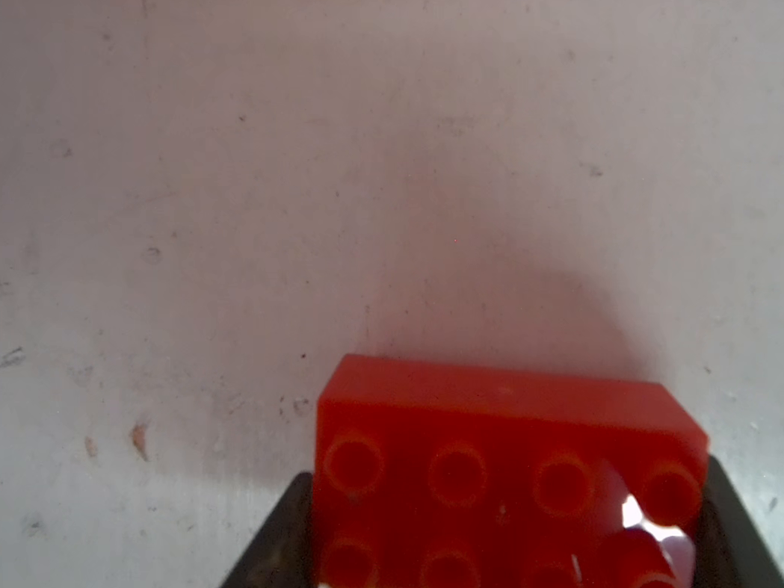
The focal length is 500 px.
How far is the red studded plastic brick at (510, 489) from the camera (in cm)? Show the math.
True size ≈ 6.0 cm
Opposite edges: (315, 469), (697, 510)
Apparent size = √((697 - 315)² + (510 - 469)²) = 384 px
Distance = focal length × true size / apparent size = 500 × 6.0 / 384 = 7.8 cm
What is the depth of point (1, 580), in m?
0.121
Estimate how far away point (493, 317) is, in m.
0.105
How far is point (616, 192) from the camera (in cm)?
10.0
